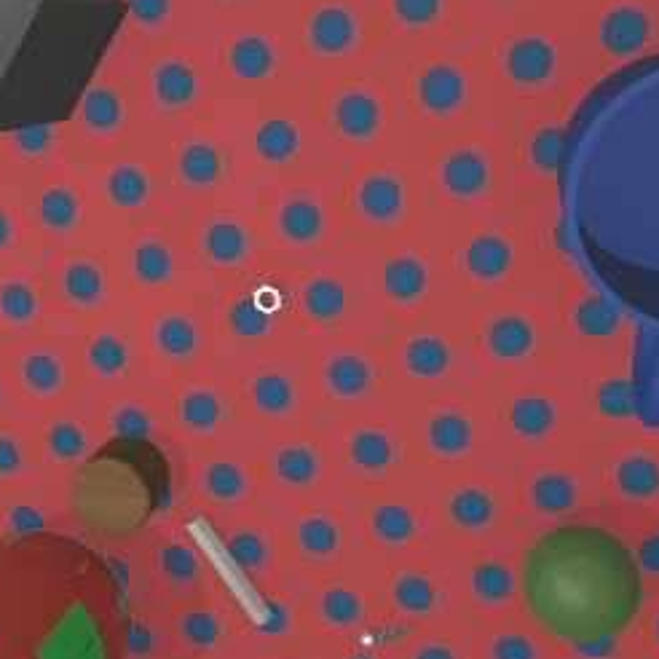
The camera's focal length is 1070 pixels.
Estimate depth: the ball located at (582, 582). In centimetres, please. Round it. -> 36 centimetres
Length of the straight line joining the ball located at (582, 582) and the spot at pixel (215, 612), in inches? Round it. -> 6 inches
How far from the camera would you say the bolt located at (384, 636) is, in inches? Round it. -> 17 inches
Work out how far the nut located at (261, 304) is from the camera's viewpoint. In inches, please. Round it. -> 16 inches
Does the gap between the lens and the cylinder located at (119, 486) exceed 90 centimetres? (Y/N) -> N
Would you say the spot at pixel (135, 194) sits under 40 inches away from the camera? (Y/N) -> Y
